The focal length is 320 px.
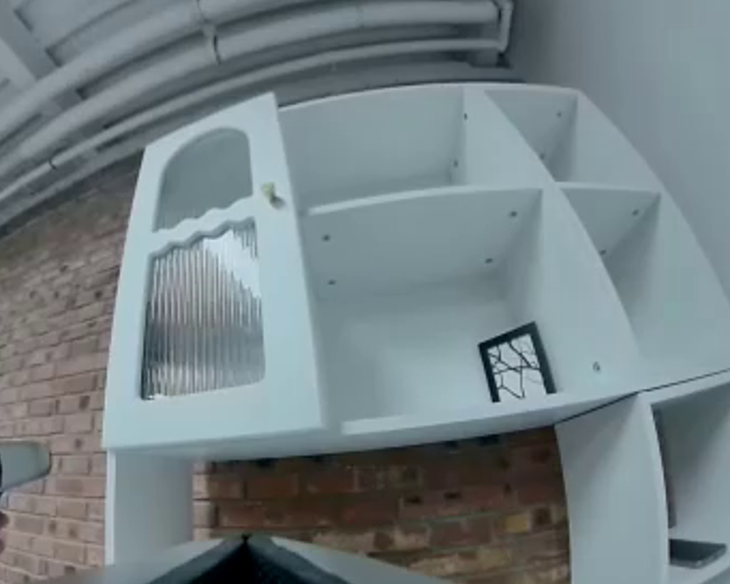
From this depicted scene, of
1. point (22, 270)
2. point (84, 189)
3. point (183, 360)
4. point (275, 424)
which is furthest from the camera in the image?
point (84, 189)

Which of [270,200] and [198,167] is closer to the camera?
[270,200]

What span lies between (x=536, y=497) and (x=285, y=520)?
491mm

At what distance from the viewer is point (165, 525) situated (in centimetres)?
34.6

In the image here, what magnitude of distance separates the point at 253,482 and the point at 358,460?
214 millimetres

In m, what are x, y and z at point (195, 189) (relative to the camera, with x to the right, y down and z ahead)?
(-0.279, -0.193, 0.516)

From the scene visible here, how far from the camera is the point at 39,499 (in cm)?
42.8

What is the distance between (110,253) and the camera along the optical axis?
85.0 centimetres

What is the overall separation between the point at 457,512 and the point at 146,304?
646mm

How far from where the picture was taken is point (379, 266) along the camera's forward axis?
62.4cm

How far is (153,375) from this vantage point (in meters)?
0.334

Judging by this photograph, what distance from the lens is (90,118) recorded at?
0.924m

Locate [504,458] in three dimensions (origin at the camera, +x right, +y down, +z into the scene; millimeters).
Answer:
(287, 302, 588)

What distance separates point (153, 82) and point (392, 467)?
1393mm

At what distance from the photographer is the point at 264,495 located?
0.521 m

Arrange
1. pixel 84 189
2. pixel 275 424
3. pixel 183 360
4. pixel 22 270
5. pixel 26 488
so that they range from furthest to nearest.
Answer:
pixel 84 189 → pixel 22 270 → pixel 26 488 → pixel 183 360 → pixel 275 424

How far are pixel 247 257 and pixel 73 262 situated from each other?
938 millimetres

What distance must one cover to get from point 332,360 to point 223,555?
54.8 cm

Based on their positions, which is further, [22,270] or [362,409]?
[22,270]

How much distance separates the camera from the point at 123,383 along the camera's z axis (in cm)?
32.0

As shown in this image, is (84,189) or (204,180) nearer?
(204,180)

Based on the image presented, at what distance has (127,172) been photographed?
108.2 centimetres

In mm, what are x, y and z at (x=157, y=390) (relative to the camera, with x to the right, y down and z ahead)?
(-250, 114, 324)
